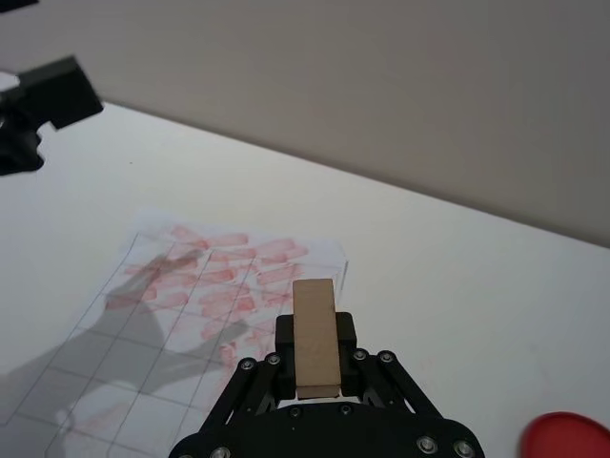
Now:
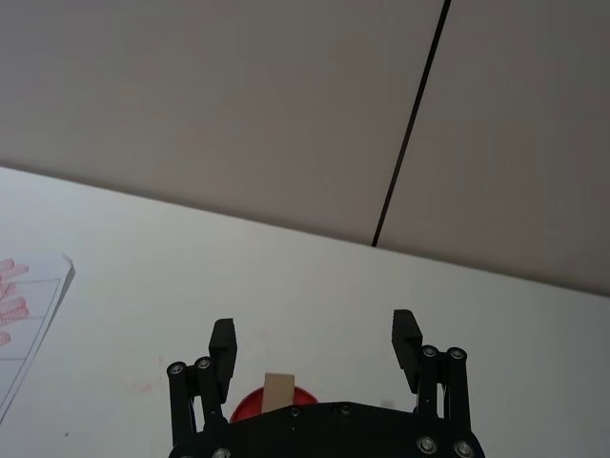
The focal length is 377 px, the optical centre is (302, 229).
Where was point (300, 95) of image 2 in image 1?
out of view
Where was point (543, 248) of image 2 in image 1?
out of view
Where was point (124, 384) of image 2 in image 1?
hidden
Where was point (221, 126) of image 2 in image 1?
[496, 113]
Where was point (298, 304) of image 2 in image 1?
[571, 323]
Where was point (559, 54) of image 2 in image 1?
out of view
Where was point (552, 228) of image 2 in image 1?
out of view
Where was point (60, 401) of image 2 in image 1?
hidden
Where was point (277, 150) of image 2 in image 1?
[563, 143]
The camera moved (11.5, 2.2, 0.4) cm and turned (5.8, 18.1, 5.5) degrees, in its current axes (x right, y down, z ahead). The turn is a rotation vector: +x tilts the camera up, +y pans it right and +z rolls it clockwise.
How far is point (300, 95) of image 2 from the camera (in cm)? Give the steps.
Same point in image 1: out of view, so can't triangulate
Estimated depth ≈ 29.1 cm
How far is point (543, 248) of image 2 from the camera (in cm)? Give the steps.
Same point in image 1: out of view, so can't triangulate
Estimated depth ≈ 32.8 cm
